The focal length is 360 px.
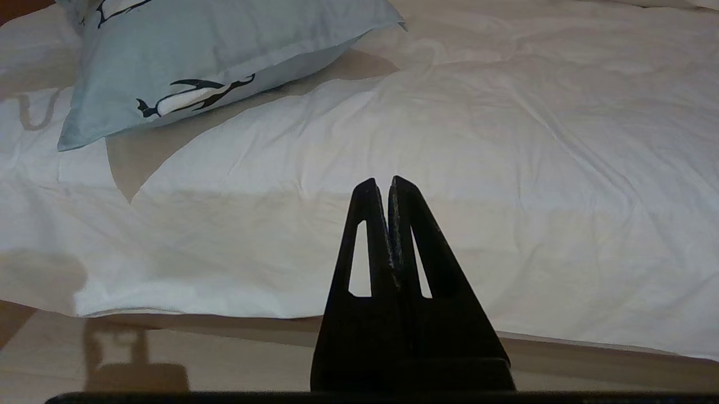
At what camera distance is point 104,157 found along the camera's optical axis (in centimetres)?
41.9

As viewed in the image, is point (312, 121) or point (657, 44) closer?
point (312, 121)

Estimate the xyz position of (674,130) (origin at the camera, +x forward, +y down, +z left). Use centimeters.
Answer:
(40.6, -8.4, -35.3)

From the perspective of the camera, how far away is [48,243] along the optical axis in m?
0.509

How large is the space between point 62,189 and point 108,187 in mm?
66

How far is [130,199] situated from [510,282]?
0.454 meters

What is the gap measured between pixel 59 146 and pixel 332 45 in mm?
289

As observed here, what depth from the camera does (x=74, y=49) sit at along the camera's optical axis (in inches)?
22.82

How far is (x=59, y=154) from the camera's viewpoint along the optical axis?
1.393ft

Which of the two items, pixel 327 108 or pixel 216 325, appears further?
pixel 216 325

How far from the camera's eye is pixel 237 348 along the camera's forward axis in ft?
2.596

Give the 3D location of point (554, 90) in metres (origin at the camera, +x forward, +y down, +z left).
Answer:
(0.479, -0.152, -0.256)

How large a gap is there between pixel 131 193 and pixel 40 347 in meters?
0.680

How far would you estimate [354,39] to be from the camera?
0.423 metres

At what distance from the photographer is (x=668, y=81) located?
19.66 inches

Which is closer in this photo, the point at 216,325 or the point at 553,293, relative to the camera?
the point at 553,293

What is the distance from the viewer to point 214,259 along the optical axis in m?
0.471

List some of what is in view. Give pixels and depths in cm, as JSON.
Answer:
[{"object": "rumpled white duvet", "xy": [506, 168], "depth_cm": 38.7}, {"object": "pillow", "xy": [196, 50], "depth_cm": 36.8}]
